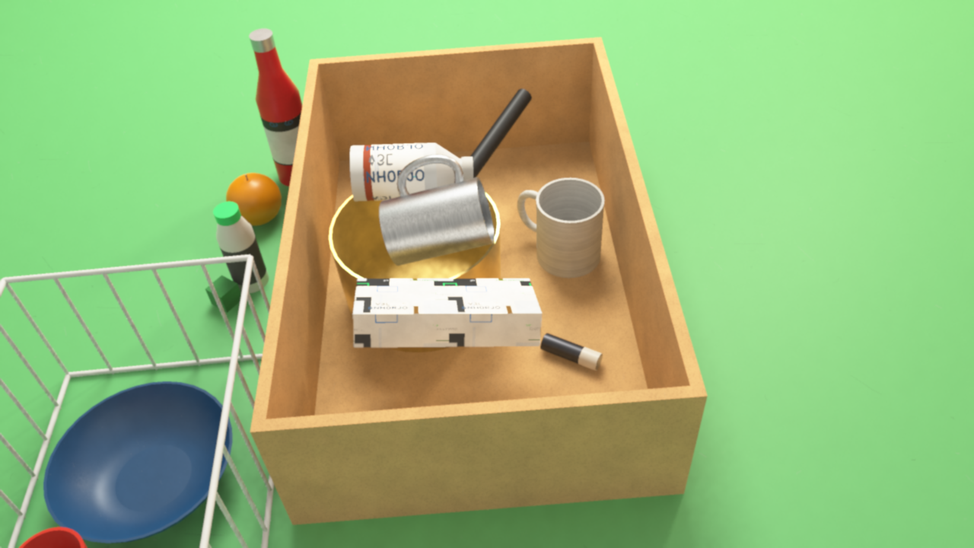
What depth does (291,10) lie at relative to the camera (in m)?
1.588

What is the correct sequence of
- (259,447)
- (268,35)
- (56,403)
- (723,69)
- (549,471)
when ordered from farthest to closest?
(723,69), (268,35), (56,403), (549,471), (259,447)

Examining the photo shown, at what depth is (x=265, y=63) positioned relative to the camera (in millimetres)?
1091

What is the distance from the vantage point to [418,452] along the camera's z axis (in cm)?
76.7

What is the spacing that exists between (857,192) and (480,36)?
69.4 centimetres

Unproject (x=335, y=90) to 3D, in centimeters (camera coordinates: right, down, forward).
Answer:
(-21.1, -25.6, 116.8)

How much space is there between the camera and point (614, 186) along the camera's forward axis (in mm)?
1059

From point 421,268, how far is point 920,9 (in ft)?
3.421

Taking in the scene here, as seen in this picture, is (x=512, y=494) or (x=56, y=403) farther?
(x=56, y=403)

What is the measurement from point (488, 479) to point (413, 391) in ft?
0.592

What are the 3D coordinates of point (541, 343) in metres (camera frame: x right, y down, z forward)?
(0.063, 0.081, 0.973)

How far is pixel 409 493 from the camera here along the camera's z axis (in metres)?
0.819

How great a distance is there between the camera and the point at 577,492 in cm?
83.8

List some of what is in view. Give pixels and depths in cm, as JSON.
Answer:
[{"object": "cube", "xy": [225, 293], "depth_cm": 104.1}]

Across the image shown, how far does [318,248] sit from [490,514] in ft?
1.296

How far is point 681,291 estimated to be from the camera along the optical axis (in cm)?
104.3

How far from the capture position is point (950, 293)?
1.020 m

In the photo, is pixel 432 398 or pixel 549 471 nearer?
pixel 549 471
